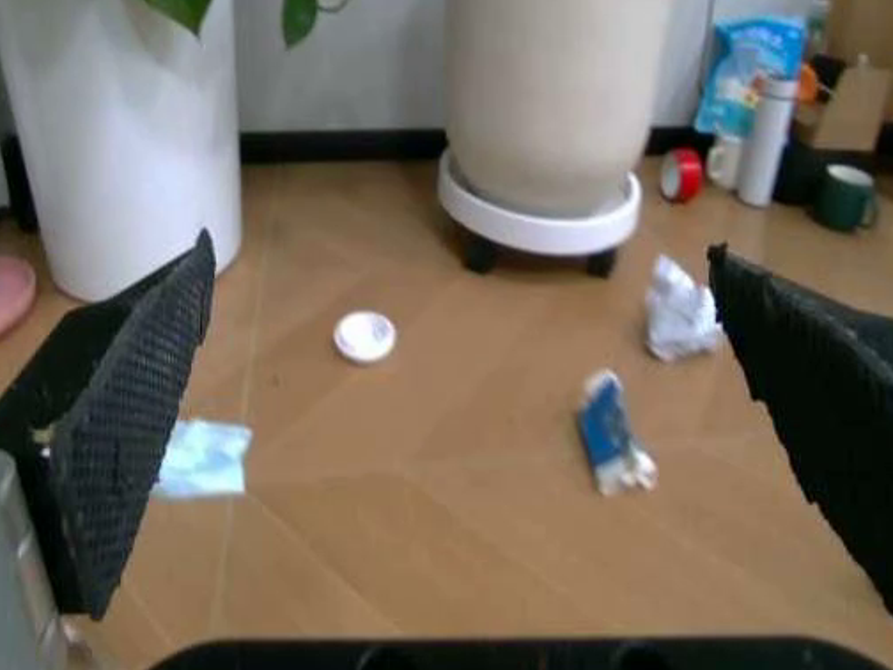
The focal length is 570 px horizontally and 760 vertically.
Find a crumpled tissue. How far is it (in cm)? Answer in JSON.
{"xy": [677, 316], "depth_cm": 90.6}
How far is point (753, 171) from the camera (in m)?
1.334
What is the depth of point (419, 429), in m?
0.798
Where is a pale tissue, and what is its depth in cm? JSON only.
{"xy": [202, 456], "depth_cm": 74.8}
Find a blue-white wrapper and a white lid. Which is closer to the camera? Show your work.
Blue-white wrapper: pixel (610, 436), depth ~ 74.3 cm
White lid: pixel (364, 335), depth ~ 92.2 cm
Depths: 74.3 < 92.2
Closer: blue-white wrapper
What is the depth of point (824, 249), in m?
1.215
